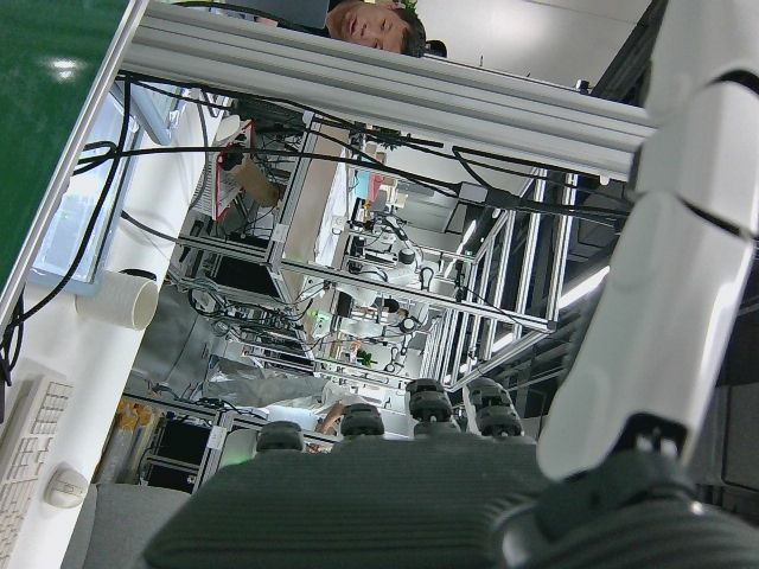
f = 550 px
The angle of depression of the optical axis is 1°.
